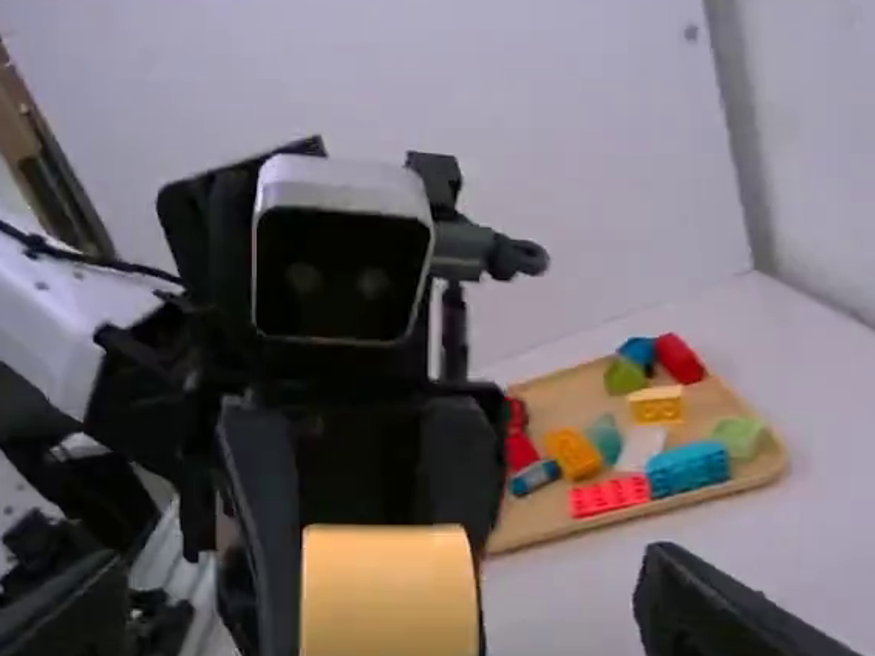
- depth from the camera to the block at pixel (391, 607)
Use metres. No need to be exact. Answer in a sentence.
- The estimated depth of the block at pixel (391, 607) from the camera is 0.10 m.
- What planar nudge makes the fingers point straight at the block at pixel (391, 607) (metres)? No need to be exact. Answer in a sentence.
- Lining up the fingers on the block at pixel (391, 607) means moving them 0.00 m to the right and 0.01 m down.
